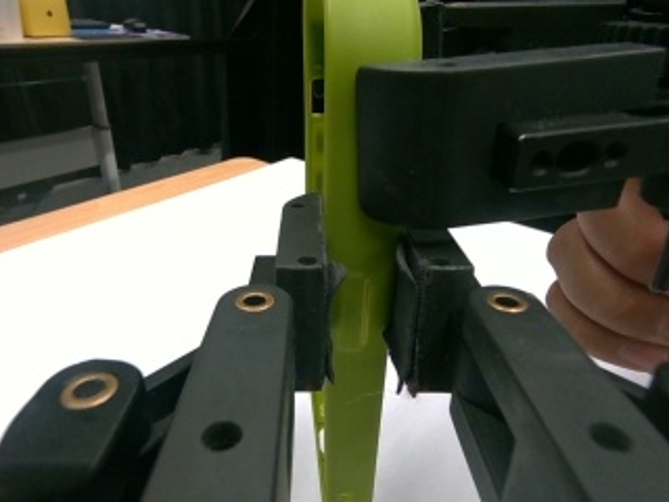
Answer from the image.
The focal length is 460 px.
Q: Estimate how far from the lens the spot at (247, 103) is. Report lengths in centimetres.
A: ~141.5 cm
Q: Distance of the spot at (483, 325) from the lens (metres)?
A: ~0.070 m
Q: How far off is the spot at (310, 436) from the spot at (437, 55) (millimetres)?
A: ~195 mm
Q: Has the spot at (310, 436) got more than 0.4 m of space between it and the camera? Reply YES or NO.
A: NO
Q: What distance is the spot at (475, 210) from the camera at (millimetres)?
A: ~71 mm
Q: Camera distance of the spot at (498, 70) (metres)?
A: ~0.063 m
